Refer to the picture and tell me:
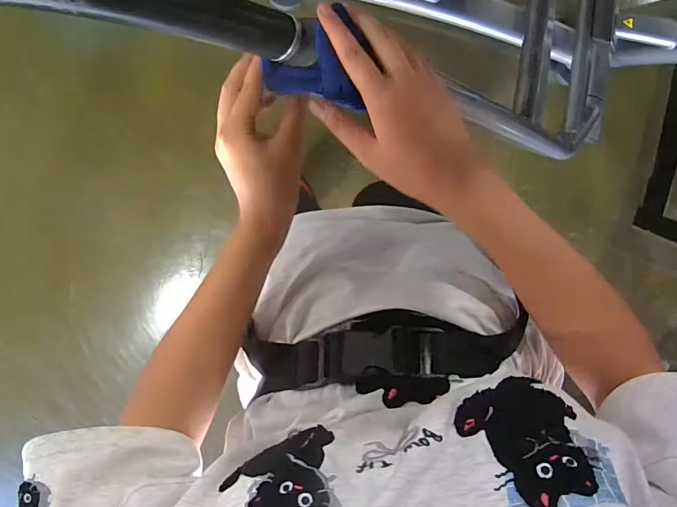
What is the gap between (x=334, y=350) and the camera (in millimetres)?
316

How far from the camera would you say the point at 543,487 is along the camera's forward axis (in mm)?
174

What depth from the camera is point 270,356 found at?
346mm

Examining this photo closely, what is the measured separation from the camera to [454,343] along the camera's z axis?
319 millimetres

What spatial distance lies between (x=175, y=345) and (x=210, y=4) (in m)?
0.23

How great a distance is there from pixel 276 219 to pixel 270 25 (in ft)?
0.46

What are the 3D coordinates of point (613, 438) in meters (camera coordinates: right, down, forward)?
(0.156, 0.106, 0.211)

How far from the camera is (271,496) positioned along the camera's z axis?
19.5 cm

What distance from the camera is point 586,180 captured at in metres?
1.29

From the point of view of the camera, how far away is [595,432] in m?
0.21

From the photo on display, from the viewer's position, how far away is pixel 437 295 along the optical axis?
0.33m

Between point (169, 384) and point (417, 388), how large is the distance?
6.81 inches

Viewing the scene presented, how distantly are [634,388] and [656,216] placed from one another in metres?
1.39

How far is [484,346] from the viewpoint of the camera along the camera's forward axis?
1.052 ft

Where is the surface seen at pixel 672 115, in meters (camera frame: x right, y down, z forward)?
(1.120, -0.434, 1.177)

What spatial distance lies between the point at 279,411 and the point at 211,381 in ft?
0.19

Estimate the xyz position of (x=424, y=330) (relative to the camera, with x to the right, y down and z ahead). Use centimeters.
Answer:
(6.1, 5.5, 32.1)

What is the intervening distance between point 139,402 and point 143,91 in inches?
37.52
